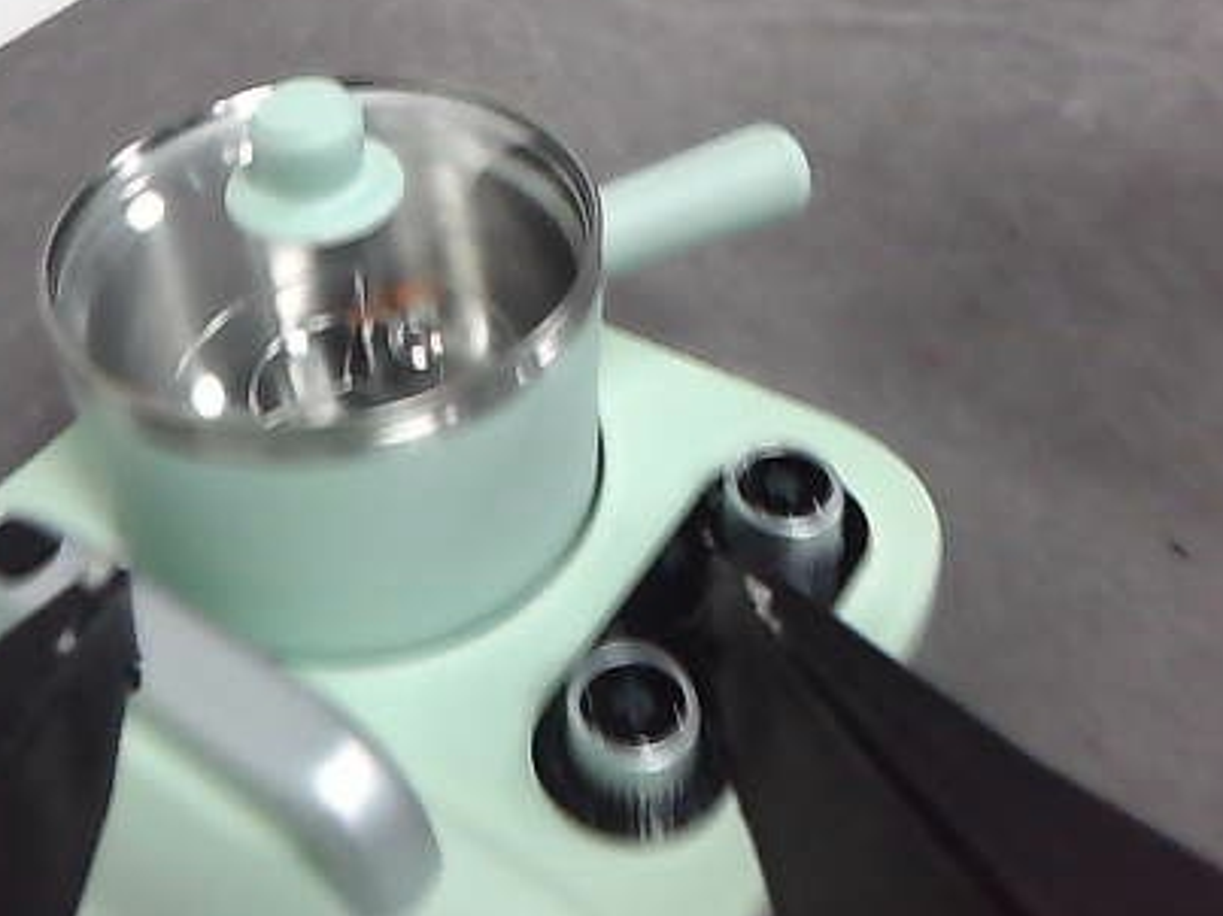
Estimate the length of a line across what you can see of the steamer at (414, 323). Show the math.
Real span ≈ 17.6 cm
Edges: (379, 654), (439, 93)
Apparent span = √((439 − 379)² + (654 − 93)²) = 564 px
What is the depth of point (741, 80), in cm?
69.9
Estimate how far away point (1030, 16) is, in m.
0.717
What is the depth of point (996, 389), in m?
0.521
